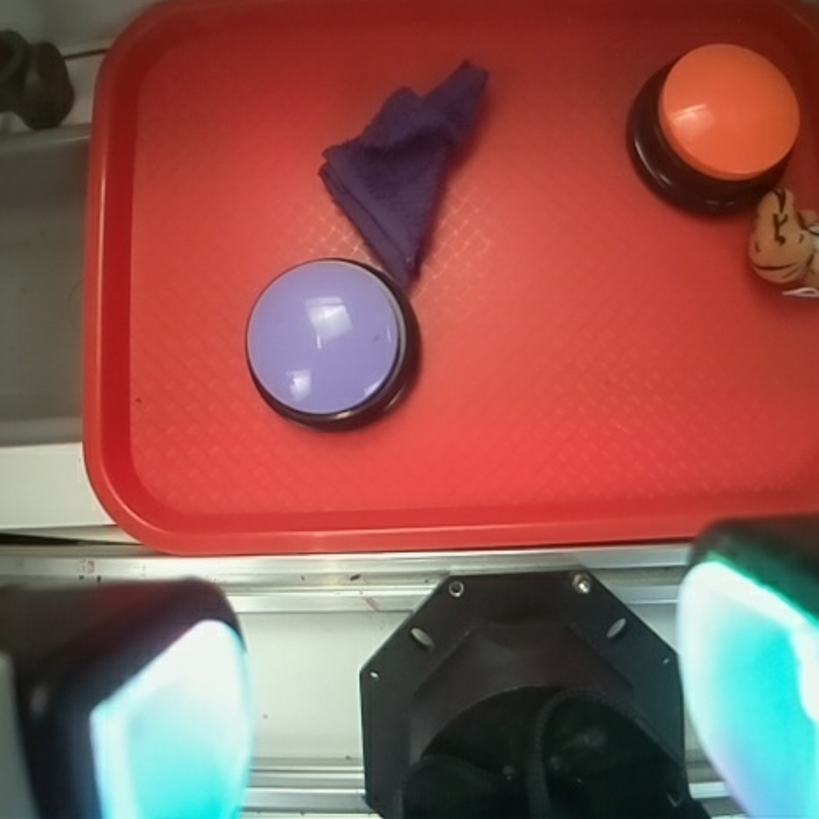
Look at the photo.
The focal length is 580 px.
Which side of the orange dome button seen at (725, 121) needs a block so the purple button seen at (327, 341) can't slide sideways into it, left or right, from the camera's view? left
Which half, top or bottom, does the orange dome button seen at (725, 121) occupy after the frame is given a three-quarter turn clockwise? top
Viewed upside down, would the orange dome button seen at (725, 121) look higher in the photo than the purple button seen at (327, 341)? no
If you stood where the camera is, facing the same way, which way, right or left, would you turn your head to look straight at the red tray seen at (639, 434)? right
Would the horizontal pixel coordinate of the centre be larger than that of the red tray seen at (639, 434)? no
